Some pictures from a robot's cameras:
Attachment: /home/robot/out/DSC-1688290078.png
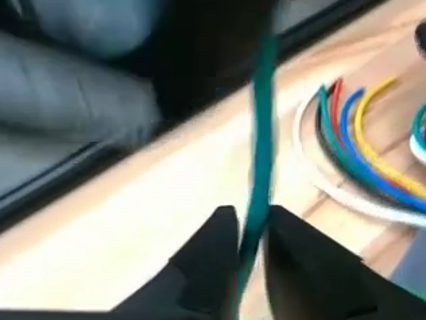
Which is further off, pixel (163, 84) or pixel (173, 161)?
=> pixel (173, 161)
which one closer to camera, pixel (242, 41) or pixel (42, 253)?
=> pixel (242, 41)
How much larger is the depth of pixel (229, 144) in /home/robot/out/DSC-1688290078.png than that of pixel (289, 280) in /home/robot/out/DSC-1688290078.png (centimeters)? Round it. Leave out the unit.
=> 27
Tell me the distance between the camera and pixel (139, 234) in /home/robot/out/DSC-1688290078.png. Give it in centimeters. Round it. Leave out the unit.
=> 30
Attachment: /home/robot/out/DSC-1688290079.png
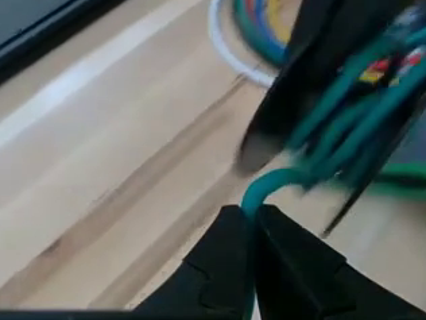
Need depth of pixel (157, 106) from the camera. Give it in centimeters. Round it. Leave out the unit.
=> 30
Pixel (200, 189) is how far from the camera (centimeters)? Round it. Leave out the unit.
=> 26
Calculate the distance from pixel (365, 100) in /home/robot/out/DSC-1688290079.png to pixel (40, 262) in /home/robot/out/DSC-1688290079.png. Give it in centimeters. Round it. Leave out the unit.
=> 20
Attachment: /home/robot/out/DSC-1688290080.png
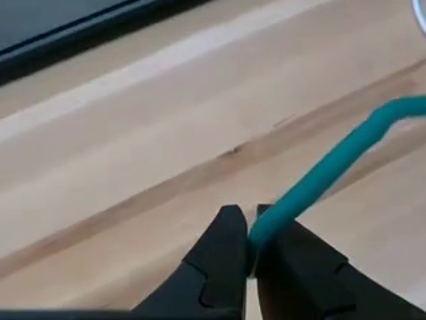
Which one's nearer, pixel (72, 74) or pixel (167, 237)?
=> pixel (167, 237)
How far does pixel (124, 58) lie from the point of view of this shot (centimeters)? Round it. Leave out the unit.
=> 34
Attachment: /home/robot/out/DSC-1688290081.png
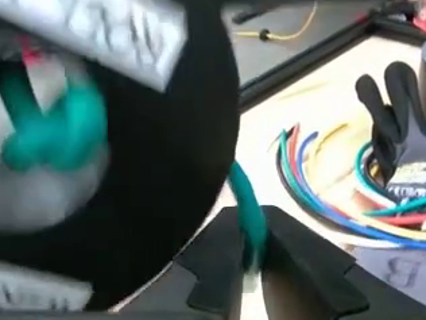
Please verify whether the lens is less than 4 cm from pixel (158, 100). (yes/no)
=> no
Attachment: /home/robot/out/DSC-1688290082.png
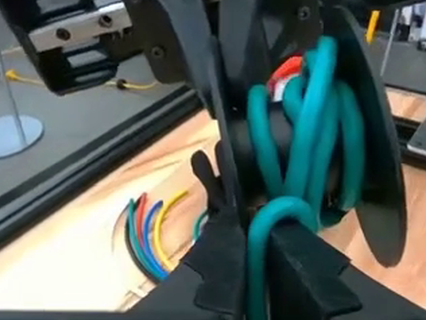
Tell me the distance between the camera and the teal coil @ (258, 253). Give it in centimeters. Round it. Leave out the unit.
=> 9
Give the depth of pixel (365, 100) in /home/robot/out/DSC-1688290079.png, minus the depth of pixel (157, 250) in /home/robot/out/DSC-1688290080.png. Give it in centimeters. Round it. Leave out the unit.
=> -13
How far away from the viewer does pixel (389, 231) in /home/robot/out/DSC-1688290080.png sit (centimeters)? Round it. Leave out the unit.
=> 25
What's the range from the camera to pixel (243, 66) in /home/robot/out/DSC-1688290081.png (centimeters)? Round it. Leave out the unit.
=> 240
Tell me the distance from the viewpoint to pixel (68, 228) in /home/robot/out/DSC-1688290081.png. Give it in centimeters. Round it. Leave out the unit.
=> 6
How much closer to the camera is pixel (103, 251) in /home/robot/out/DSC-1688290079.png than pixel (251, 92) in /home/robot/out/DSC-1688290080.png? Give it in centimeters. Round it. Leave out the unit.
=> 7
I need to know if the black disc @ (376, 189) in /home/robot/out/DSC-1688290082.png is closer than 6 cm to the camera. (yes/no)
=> no
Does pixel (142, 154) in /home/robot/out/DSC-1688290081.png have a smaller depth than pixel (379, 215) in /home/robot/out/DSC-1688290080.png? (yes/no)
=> yes
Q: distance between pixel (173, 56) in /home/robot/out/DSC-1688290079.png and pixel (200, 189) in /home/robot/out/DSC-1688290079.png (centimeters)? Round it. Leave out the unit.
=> 12
